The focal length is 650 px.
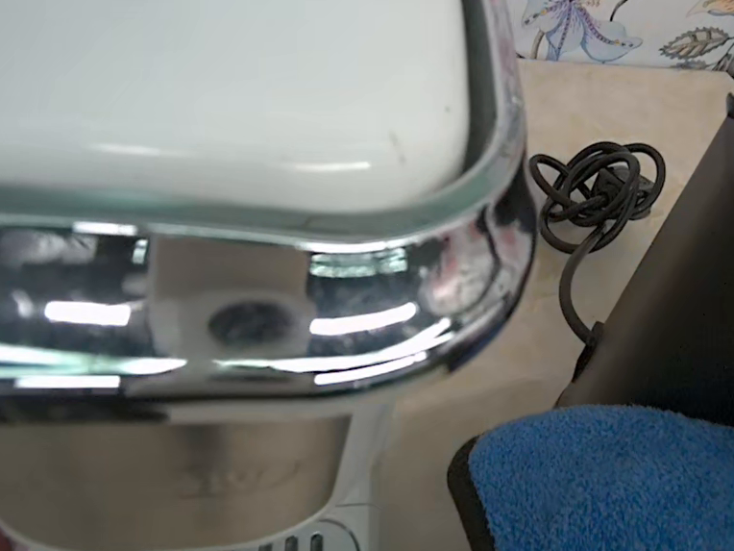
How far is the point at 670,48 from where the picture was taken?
692 mm

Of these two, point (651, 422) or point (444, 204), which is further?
point (651, 422)

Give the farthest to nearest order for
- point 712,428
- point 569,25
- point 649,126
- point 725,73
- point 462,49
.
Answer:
point 725,73
point 569,25
point 649,126
point 712,428
point 462,49

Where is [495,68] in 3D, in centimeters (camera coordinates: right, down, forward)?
(2.0, -3.0, 9.7)

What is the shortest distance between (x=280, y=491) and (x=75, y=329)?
0.051m

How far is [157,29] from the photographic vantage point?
0.085 metres

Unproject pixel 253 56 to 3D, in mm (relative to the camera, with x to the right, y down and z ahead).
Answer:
(-13, -25, 85)

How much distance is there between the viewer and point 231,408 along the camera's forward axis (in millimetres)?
77

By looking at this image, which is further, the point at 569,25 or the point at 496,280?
the point at 569,25

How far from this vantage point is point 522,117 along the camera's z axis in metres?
0.092

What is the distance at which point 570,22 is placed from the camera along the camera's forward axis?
637 mm

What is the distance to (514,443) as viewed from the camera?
0.180m

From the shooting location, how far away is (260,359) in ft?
0.248

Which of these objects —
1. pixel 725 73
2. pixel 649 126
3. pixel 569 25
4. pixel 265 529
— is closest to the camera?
pixel 265 529

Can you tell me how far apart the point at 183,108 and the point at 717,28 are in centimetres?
79.9

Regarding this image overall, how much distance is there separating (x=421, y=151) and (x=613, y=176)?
412mm

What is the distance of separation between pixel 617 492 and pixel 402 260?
0.122m

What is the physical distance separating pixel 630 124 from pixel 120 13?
1.837ft

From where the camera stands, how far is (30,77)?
78 millimetres

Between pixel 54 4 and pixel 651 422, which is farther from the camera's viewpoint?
pixel 651 422

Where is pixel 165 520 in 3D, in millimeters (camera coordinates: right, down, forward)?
(-29, 35, 114)

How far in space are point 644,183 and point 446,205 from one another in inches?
17.52

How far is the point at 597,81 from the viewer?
60.3 cm
